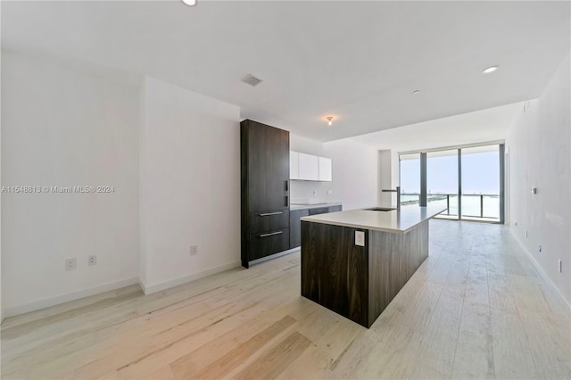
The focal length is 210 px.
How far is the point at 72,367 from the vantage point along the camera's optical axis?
141 centimetres

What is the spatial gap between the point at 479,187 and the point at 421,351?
7.71 metres

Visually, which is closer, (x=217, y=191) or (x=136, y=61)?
(x=136, y=61)

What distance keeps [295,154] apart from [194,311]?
3.20 meters

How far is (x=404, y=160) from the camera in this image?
8320mm

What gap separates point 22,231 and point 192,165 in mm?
1661

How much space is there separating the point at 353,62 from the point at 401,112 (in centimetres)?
183

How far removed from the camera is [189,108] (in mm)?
2746

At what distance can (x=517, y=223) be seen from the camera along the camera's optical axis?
4.48 meters

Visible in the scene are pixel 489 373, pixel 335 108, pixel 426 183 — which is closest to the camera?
pixel 489 373

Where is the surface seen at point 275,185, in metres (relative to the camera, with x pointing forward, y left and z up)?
(3.50, 0.17, 0.07)

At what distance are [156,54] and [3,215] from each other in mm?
2044

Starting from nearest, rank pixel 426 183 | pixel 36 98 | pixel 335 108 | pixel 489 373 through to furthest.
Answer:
pixel 489 373 < pixel 36 98 < pixel 335 108 < pixel 426 183

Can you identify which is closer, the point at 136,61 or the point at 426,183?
the point at 136,61

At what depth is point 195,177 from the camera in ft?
9.24

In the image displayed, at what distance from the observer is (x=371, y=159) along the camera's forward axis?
7.76 meters

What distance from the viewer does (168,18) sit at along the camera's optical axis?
5.14ft

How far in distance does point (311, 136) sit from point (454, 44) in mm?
3205

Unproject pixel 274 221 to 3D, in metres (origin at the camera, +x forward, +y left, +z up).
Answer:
(3.50, 0.18, -0.53)

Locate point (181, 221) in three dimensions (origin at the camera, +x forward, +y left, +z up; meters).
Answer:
(2.69, 1.32, -0.40)

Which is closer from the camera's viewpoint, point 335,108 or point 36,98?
point 36,98

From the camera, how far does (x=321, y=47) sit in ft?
6.15

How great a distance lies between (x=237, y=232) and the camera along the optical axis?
3260 millimetres
